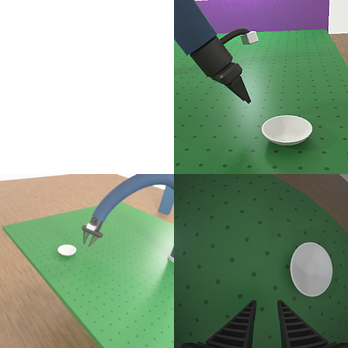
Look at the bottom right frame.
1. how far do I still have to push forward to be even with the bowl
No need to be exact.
Approximately 85 millimetres.
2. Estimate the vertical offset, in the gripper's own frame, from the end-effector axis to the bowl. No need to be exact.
Up by 6 millimetres.
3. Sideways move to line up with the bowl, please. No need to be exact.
Right by 92 millimetres.
